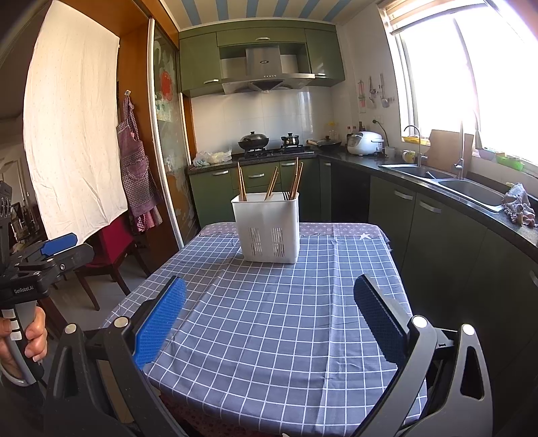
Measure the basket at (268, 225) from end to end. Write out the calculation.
Actual size ≈ 16.3 cm
Opposite edges: (264, 193), (266, 261)
Size in the image = √((266 - 264)² + (261 - 193)²) = 68 px
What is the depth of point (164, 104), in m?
1.33
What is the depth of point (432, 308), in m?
0.65
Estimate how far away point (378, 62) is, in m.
1.25
